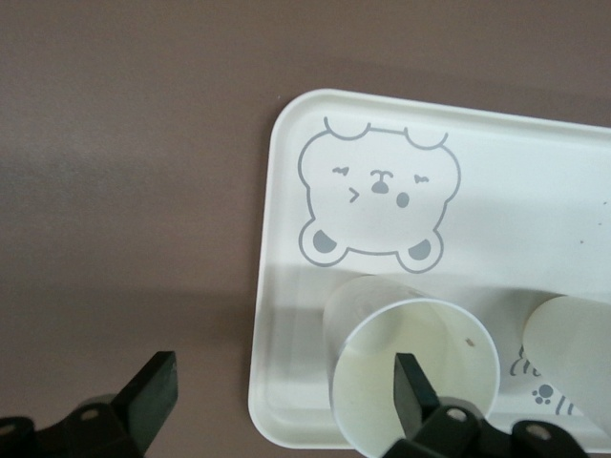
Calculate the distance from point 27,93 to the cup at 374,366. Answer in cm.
around 25.7 cm
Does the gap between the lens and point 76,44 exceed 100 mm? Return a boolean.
true
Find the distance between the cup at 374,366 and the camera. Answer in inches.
around 9.2 in
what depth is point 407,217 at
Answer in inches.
around 9.2 in
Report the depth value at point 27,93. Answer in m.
around 0.204 m
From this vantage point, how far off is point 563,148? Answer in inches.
around 9.4 in
